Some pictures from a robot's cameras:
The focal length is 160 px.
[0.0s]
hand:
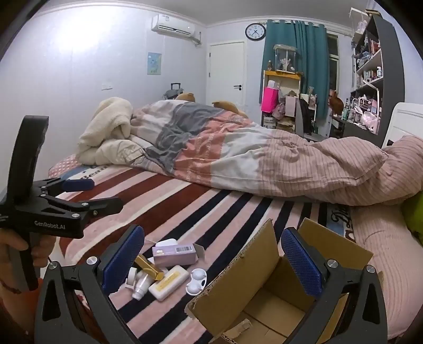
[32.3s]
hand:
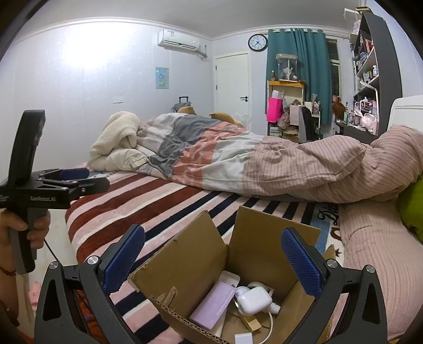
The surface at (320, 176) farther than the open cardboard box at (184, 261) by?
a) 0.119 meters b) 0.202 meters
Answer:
b) 0.202 meters
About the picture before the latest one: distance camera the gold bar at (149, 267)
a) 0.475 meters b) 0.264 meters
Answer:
b) 0.264 meters
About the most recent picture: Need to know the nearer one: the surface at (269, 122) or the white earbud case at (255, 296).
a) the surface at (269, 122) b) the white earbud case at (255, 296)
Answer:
b) the white earbud case at (255, 296)
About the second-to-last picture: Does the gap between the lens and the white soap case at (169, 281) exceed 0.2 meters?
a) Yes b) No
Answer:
a) Yes
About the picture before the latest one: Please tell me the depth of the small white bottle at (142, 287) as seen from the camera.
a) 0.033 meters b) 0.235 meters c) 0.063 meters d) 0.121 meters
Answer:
b) 0.235 meters
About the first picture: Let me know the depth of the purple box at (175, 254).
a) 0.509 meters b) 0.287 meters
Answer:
b) 0.287 meters
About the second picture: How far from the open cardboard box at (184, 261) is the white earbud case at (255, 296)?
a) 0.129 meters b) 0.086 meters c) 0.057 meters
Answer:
a) 0.129 meters
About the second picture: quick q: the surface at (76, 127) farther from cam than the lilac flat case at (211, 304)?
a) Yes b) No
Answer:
a) Yes
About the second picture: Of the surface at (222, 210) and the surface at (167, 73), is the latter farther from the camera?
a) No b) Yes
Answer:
b) Yes
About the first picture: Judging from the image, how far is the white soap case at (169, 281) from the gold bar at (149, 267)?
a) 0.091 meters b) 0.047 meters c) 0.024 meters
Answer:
b) 0.047 meters
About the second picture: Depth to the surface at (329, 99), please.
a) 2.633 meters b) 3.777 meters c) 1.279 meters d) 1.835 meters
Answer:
d) 1.835 meters
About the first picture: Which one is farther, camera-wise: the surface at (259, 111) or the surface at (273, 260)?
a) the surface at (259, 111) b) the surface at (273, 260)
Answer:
a) the surface at (259, 111)
